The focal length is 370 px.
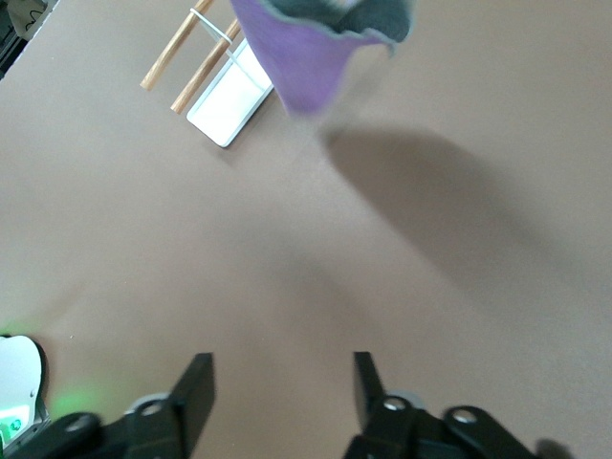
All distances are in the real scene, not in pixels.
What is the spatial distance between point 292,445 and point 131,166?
515mm

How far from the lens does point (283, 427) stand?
443 millimetres

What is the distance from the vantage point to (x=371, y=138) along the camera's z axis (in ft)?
1.612

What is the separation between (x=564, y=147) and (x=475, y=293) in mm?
188

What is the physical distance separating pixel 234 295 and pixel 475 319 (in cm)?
30.4

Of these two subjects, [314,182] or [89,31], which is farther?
[89,31]

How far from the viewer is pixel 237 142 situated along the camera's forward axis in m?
0.573

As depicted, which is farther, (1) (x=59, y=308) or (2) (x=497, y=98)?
(1) (x=59, y=308)

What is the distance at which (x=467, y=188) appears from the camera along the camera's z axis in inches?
16.97

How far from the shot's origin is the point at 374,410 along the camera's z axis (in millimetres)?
111

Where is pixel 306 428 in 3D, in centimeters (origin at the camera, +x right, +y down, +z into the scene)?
(-0.2, 23.3, 43.3)

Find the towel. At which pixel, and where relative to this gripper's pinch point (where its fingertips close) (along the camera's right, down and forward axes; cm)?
(306,53), offset (0.9, -21.0, 14.8)

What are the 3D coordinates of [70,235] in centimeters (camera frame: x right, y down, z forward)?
(-43.0, 0.9, 66.3)

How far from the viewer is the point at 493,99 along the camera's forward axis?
44.4 centimetres

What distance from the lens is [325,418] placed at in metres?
0.428

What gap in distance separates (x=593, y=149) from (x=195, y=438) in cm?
46.3

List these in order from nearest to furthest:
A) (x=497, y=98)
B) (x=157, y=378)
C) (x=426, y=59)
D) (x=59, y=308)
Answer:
(x=497, y=98)
(x=426, y=59)
(x=157, y=378)
(x=59, y=308)

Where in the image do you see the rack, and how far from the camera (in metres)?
[229,92], 0.592 metres

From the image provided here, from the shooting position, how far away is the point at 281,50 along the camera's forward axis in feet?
1.031
